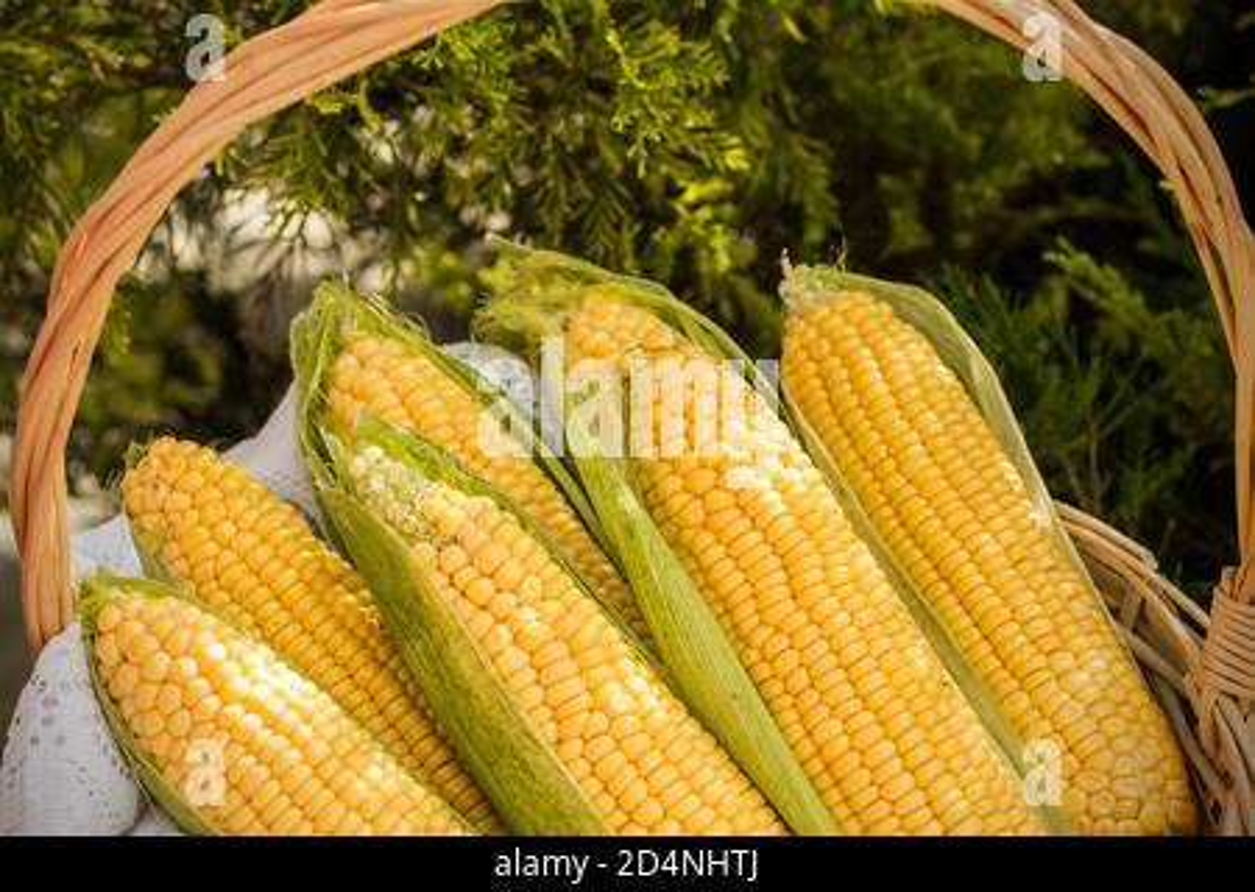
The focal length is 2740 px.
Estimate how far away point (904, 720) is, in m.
0.64
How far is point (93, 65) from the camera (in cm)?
87.5
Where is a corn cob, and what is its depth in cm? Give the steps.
Position in the image: (773, 561)
Edge pixels: (517, 249), (969, 829)
Span in pixels = sqrt((969 - 517)^2 + (829 - 249)^2) = 735 px
True span: about 17.5 cm
Distance = focal length * true span / span in pixels = 2740 * 17.5 / 735 = 65.2 cm
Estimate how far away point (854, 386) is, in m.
0.70
